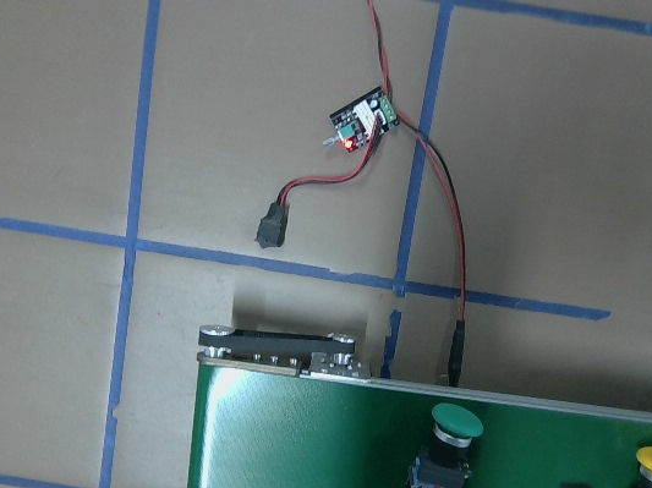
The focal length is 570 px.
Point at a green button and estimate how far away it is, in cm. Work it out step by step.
Location: (453, 418)
Endpoints: (433, 409), (481, 433)
Span in the image = √((481 - 433)² + (433 - 409)²) = 54 px
Actual span ≈ 3.8 cm
Depth = focal length × actual span / span in the image = 570 × 3.8 / 54 = 40.1 cm
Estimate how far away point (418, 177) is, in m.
0.48
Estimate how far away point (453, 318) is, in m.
0.50
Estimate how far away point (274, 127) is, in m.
0.48
